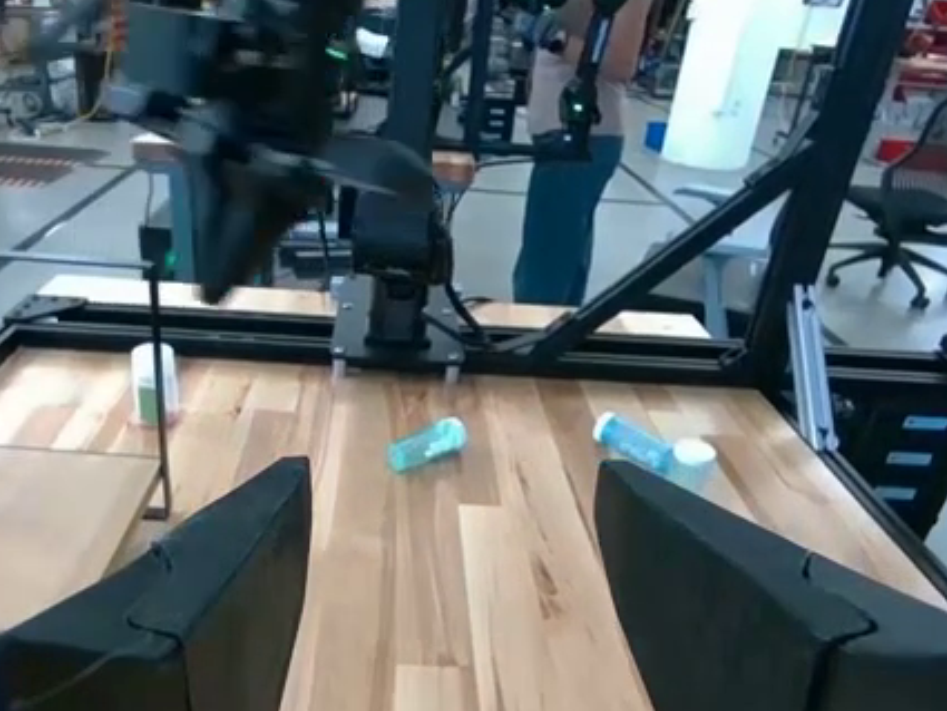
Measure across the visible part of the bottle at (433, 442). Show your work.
Real size: about 6.5 cm
Edge pixels: (389, 463), (464, 429)
Size in the image = sqrt((464 - 389)^2 + (463 - 429)^2) = 82 px
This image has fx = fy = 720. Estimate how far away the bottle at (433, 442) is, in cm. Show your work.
Depth = focal length * real size / size in the image = 720 * 6.5 / 82 = 57.1 cm
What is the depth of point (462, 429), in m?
0.568
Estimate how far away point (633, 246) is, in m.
3.243
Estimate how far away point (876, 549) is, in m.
0.503
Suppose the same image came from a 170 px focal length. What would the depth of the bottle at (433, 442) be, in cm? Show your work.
Depth = focal length * real size / size in the image = 170 * 6.5 / 82 = 13.5 cm
